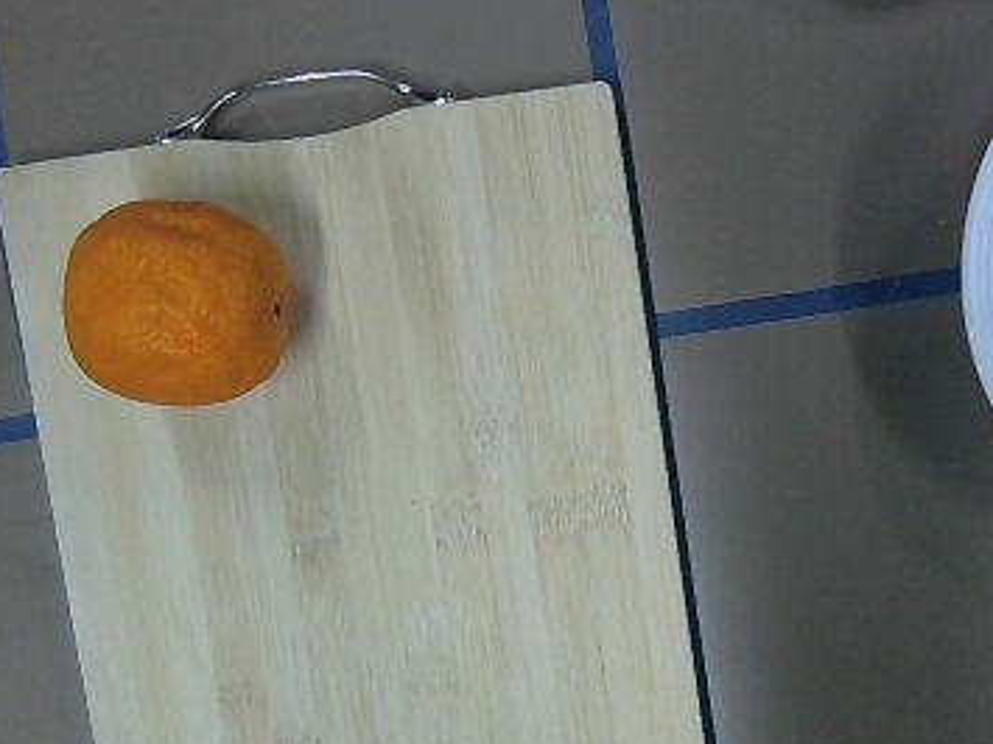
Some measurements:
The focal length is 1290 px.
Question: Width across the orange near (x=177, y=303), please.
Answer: 77 millimetres

